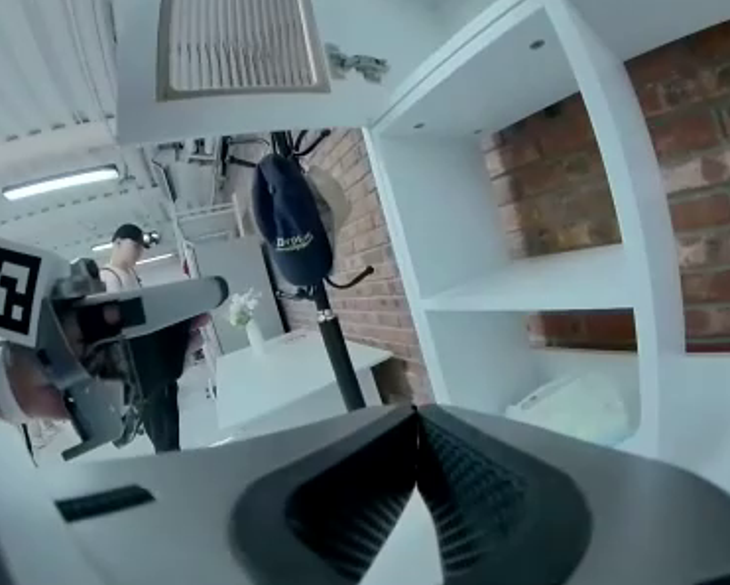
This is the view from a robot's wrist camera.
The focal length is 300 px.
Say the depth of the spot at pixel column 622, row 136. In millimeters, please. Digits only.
146

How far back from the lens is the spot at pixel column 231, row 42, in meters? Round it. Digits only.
0.29

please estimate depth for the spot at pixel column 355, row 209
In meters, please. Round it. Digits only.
1.08

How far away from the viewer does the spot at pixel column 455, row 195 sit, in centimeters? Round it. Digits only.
43

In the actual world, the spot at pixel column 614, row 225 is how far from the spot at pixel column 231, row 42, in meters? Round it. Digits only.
0.64

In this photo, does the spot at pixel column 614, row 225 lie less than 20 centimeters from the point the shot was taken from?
No.

